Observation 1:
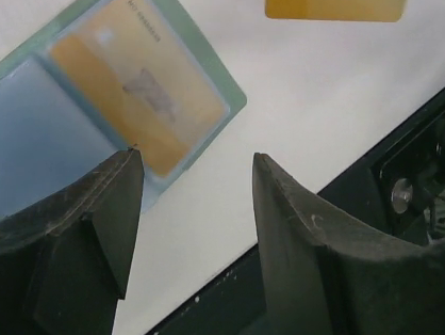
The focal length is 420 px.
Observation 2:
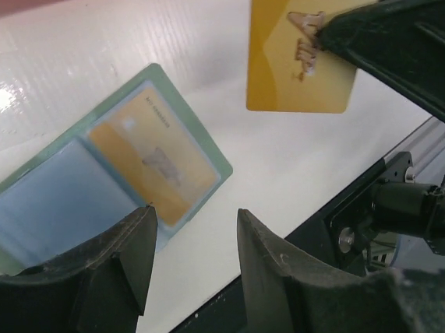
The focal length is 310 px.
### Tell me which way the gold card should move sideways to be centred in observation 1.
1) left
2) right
2

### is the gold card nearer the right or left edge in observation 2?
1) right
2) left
2

